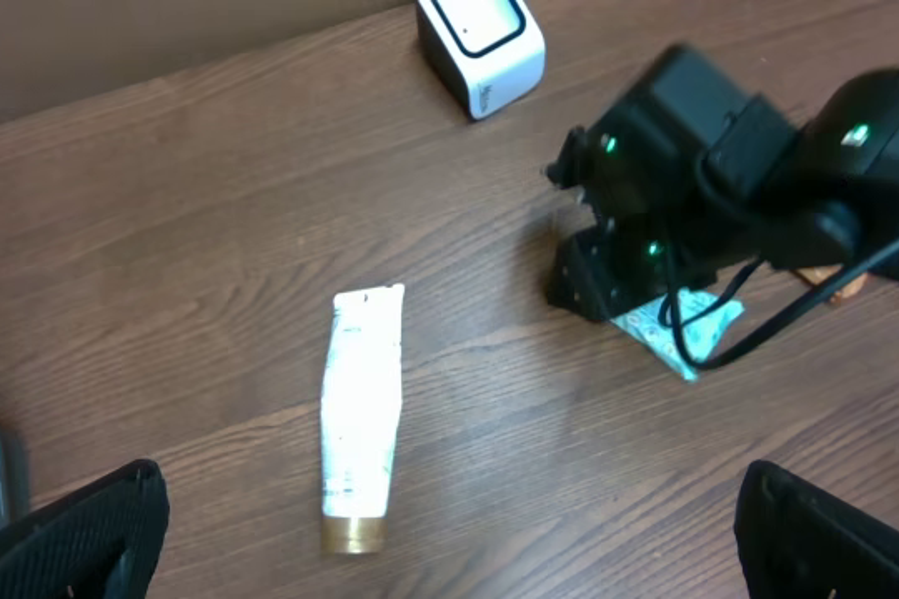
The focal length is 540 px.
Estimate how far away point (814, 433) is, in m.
0.463
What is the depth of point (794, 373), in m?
0.478
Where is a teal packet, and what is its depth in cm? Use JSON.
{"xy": [653, 335], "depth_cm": 47.7}
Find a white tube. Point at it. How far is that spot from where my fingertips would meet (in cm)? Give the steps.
Where the fingertips would meet: pixel (437, 492), depth ≈ 9.5 cm
White tube: pixel (362, 376), depth ≈ 44.7 cm
Forward = object depth - fingertip depth = 44.7 - 9.5 = 35.2 cm
Right of the fingertips ≈ -6.6 cm
Down from the fingertips ≈ 2.9 cm
Distance = sqrt(forward^2 + right^2 + down^2) = sqrt(35.2^2 + (-6.6)^2 + 2.9^2) = 35.9 cm
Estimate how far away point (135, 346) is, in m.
0.489
